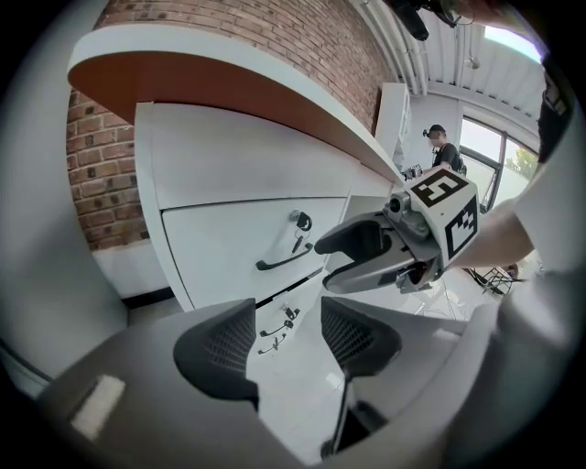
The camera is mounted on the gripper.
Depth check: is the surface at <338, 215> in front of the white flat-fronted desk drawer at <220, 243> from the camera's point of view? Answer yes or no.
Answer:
no
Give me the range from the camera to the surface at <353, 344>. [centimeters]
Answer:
5.9 cm or so.
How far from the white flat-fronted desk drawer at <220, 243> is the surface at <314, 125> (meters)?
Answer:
Somewhere around 0.146 m.
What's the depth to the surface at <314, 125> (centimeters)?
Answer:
The surface at <314, 125> sits about 10.4 cm away.
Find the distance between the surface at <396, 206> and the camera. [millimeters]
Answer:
145 mm.
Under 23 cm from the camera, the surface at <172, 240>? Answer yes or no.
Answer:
yes
